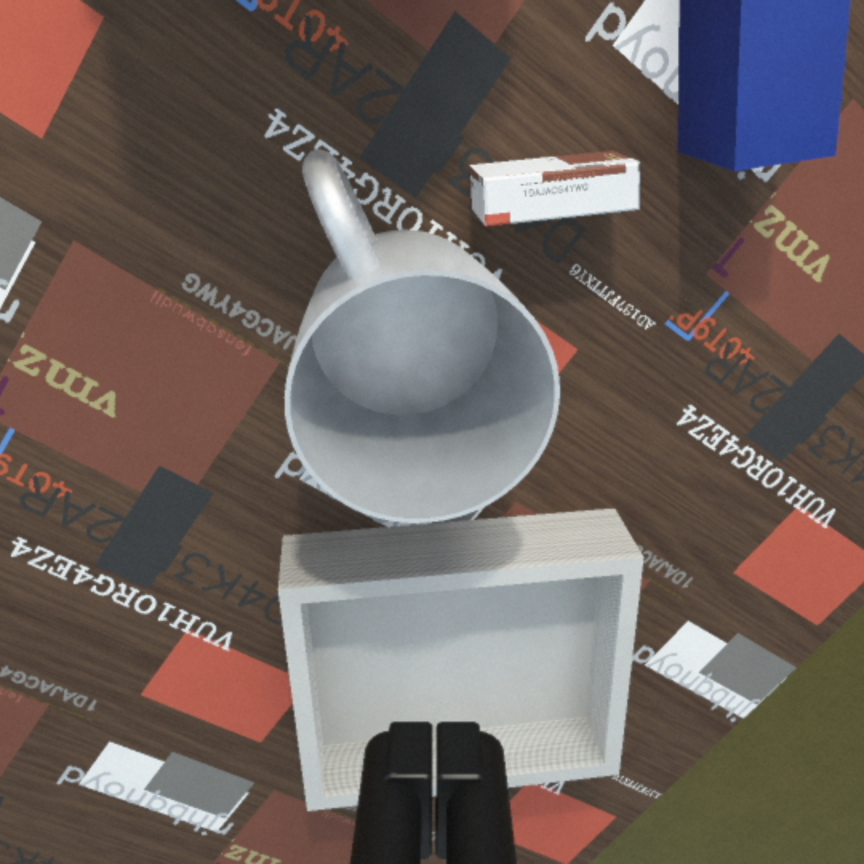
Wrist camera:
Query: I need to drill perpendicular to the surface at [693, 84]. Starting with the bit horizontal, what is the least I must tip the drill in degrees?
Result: 0
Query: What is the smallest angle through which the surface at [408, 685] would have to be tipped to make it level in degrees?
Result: 0
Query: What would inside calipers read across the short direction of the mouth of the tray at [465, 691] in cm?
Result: 10.5
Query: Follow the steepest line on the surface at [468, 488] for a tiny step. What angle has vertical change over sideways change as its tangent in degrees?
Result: 88
